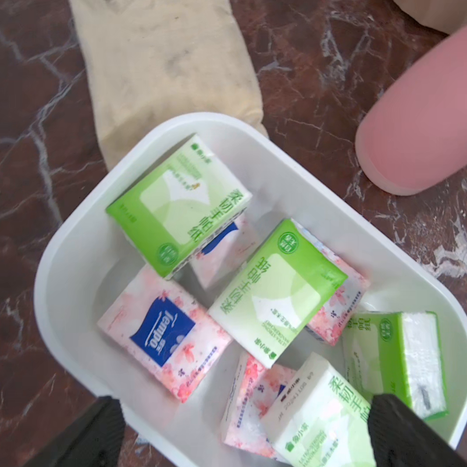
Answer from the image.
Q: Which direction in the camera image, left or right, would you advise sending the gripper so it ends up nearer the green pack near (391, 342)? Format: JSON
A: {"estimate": "right"}
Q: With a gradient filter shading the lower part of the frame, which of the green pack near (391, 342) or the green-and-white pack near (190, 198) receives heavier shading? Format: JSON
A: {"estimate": "the green pack"}
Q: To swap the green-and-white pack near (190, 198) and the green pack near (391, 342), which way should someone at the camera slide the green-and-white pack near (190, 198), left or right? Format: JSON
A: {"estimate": "right"}
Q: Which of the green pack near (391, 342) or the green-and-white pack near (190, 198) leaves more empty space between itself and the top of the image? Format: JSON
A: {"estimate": "the green pack"}
